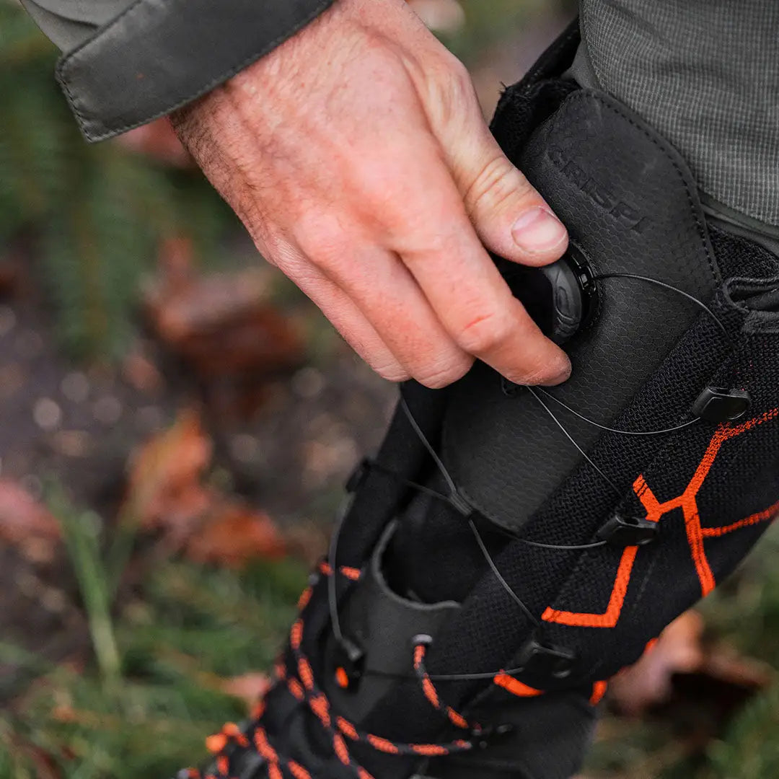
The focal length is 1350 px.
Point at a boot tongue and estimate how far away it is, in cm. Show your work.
Position in the image: (609, 354)
Edge pixels: (434, 600), (660, 140)
Apparent size = √((660 − 434)² + (600 − 140)²) = 513 px
True size ≈ 17.0 cm
Depth = focal length × true size ÷ apparent size = 1350 × 17.0 ÷ 513 = 44.7 cm
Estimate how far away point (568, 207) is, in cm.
44.3
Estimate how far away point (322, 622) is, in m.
0.565
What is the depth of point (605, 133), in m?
0.434
